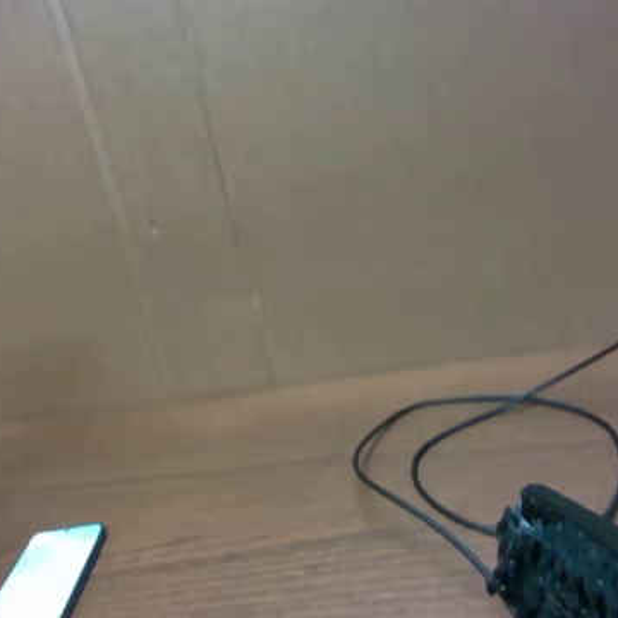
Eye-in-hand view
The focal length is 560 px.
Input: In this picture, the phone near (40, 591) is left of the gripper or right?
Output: left
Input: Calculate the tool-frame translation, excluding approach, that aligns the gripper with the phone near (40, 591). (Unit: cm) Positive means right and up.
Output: (-16.4, -32.0)
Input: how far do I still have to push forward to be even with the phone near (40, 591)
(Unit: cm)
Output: 23.5
